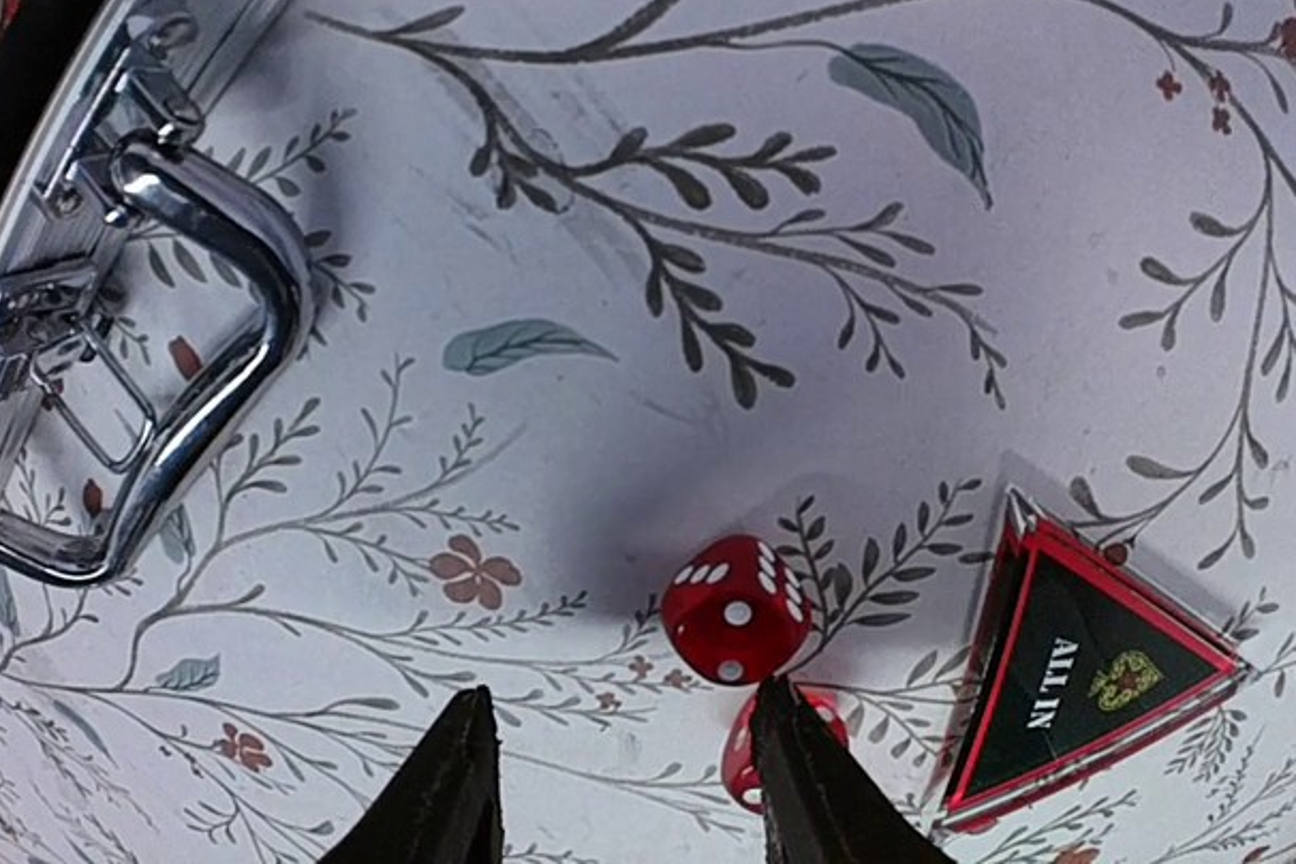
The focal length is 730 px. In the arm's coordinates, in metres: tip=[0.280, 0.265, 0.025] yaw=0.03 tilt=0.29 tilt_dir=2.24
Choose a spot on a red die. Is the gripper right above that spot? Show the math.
Red die: at (734, 608)
Spot straight below the gripper: (643, 648)
Error right in the image ~ 0.014 m
Error up in the image ~ 0.018 m
Image right, in the arm's axes = (cos(yaw), sin(yaw)) = (cos(0.03), sin(0.03)) = (1.000, 0.030)
Image up, in the arm's axes = (-sin(yaw), cos(yaw)) = (-0.030, 1.000)
Move = error right * image right + error up * image up = 0.014 * (1.000, 0.030) + 0.018 * (-0.030, 1.000) = (0.013, 0.018) m
New position = tip + move = (0.280, 0.265) + (0.013, 0.018) = (0.293, 0.283) m
Distance to move = sqrt(0.013**2 + 0.018**2) = 0.022 m
Lined up (within 0.02 m)? 0.022 >= 0.02, so no
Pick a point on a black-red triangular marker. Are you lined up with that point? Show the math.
Black-red triangular marker: at (1072, 676)
Spot straight below the gripper: (643, 648)
Error right in the image ~ 0.071 m
Error up in the image ~ -0.003 m
Image right, in the arm's axes = (cos(yaw), sin(yaw)) = (cos(0.03), sin(0.03)) = (1.000, 0.030)
Image up, in the arm's axes = (-sin(yaw), cos(yaw)) = (-0.030, 1.000)
Move = error right * image right + error up * image up = 0.071 * (1.000, 0.030) + (-0.003) * (-0.030, 1.000) = (0.071, -0.001) m
New position = tip + move = (0.280, 0.265) + (0.071, -0.001) = (0.351, 0.264) m
Distance to move = sqrt(0.071**2 + (-0.001)**2) = 0.071 m
Lined up (within 0.02 m)? 0.071 >= 0.02, so no
